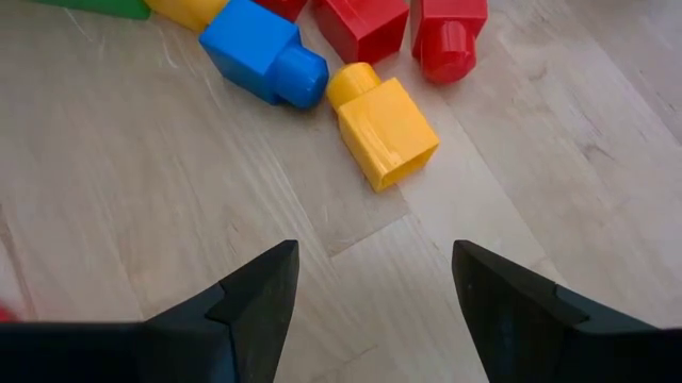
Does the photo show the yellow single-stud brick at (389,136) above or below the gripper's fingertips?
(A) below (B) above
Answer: B
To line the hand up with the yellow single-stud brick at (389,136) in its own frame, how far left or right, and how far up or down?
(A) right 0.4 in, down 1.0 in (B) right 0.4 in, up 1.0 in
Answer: B
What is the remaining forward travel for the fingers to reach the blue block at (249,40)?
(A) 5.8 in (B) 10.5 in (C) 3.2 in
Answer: C
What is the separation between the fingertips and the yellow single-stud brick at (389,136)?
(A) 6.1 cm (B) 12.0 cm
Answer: A
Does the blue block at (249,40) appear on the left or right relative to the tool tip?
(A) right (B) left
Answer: B
